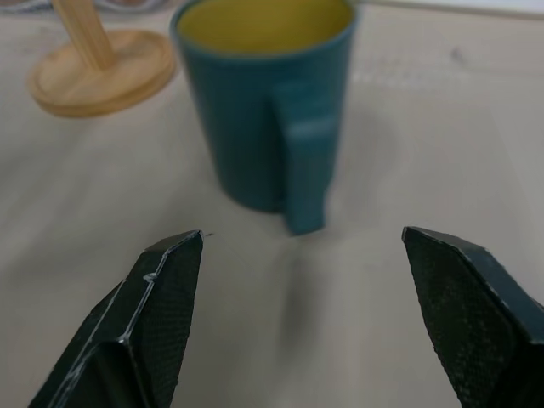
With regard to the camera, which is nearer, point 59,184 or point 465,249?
point 465,249

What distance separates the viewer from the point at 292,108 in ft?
0.405

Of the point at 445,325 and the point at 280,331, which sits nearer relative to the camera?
the point at 445,325

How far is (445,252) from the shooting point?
7.8 cm

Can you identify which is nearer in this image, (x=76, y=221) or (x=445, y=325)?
(x=445, y=325)

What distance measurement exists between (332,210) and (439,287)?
9.9 centimetres

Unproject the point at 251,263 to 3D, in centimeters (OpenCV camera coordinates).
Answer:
(-0.8, 2.8, 16.1)

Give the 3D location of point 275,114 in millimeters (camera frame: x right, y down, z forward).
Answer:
(3, -34, 129)

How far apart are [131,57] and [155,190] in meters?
0.150

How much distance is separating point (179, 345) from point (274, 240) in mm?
96

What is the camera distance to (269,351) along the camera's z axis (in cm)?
13.6

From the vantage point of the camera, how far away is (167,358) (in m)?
0.070

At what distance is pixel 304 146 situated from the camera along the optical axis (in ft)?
0.400

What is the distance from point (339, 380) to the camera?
128 millimetres

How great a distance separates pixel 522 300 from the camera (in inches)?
2.38

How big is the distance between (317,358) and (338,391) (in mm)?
14

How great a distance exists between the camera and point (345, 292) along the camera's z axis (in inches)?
5.90
